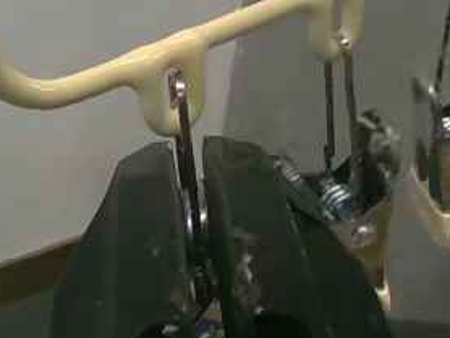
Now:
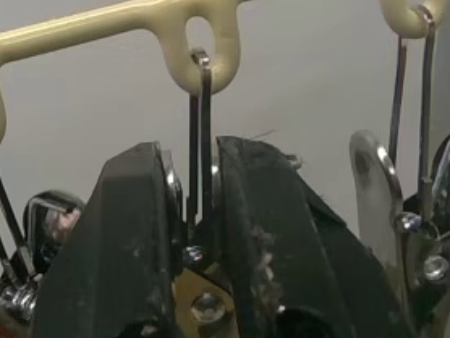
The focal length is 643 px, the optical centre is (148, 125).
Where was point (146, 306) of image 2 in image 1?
on the gripper
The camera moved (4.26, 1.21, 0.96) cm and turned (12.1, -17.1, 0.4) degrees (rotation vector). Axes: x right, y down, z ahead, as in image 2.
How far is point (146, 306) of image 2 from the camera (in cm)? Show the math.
Match in image 1: it moves with the camera, so can't triangulate
Depth by eye ≈ 6.7 cm
